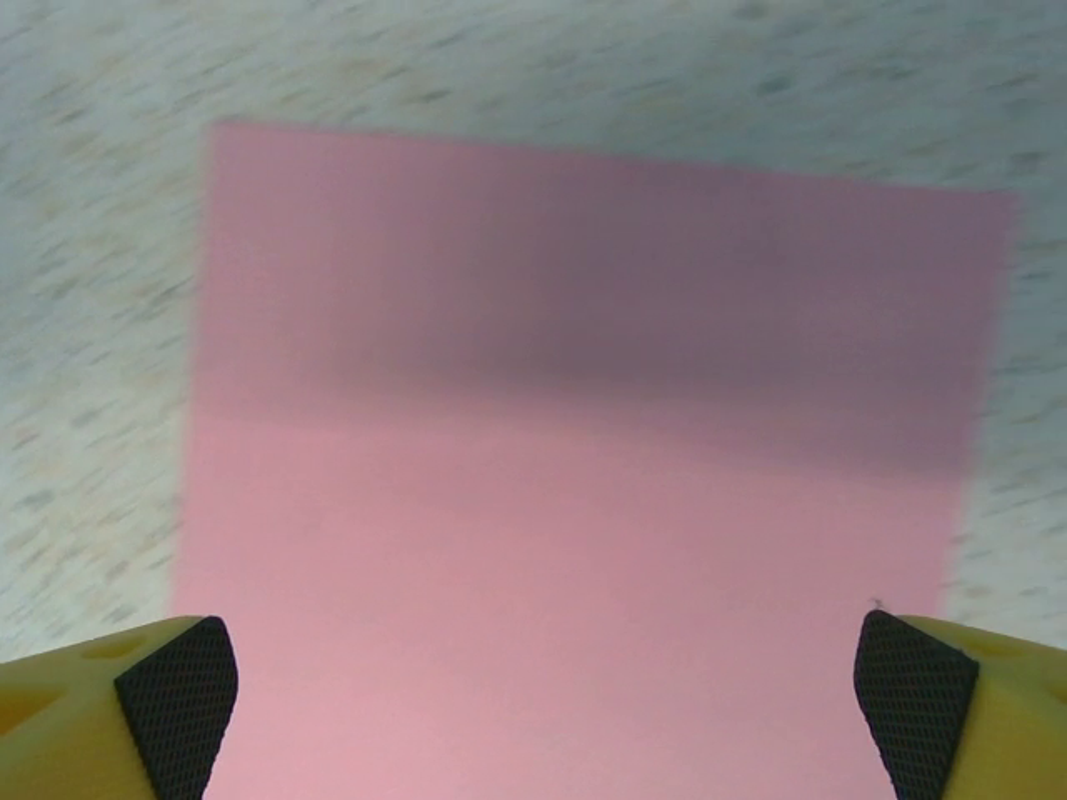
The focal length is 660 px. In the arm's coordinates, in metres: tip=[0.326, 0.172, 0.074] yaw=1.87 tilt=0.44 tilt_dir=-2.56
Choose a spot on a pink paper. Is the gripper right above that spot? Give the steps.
Pink paper: at (576, 442)
Going straight down, the gripper lands at: (579, 540)
Offset right in the image ≈ -0.001 m
Offset up in the image ≈ 0.024 m
Image right, in the arm's axes = (cos(yaw), sin(yaw)) = (cos(1.87), sin(1.87)) = (-0.295, 0.956)
Image up, in the arm's axes = (-sin(yaw), cos(yaw)) = (-0.956, -0.295)
Move = offset right × image right + offset up × image up = -0.001 × (-0.295, 0.956) + 0.024 × (-0.956, -0.295) = (-0.023, -0.008) m
Target = tip + move = (0.326, 0.172) + (-0.023, -0.008) = (0.303, 0.164) m
Length of the move = √((-0.023)² + (-0.008)²) = 0.024 m
Lined up (within 0.02 m)? 0.024 ≥ 0.02, so no
